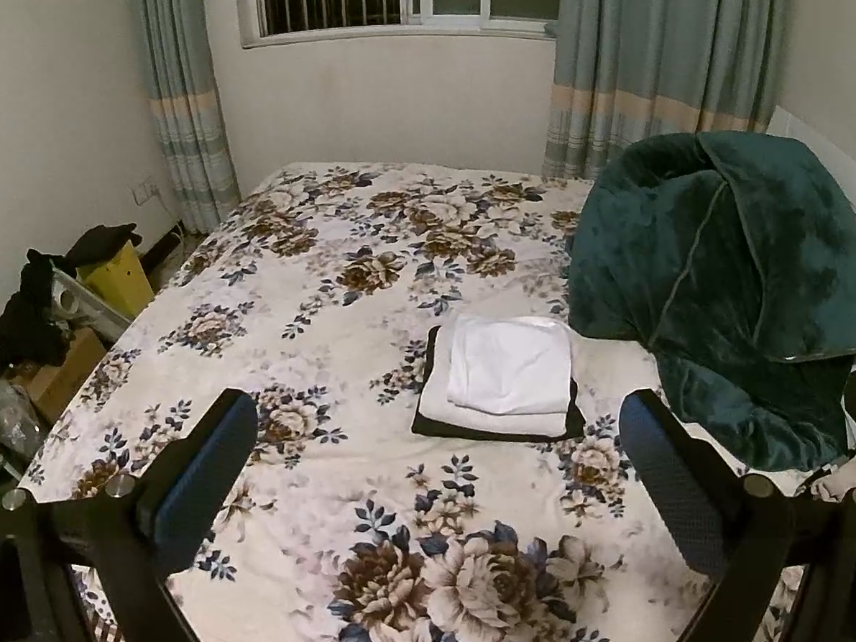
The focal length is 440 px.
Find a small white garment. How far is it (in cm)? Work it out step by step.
Position in the image: (506, 365)
Endpoints: (449, 364), (570, 367)
Size in pixels = √((570 − 449)² + (367 − 364)²) = 121 px
Real size ≈ 21.5 cm
Distance = focal length × real size / size in pixels = 440 × 21.5 / 121 = 78.2 cm
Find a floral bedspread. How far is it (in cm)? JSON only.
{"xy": [374, 563], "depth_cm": 54.9}
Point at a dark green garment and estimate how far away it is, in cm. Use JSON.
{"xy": [721, 251], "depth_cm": 85.4}
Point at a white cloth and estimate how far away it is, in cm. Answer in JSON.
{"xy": [438, 407], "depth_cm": 73.3}
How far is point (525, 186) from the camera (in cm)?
150.2
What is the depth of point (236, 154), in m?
2.037
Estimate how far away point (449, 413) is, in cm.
72.9
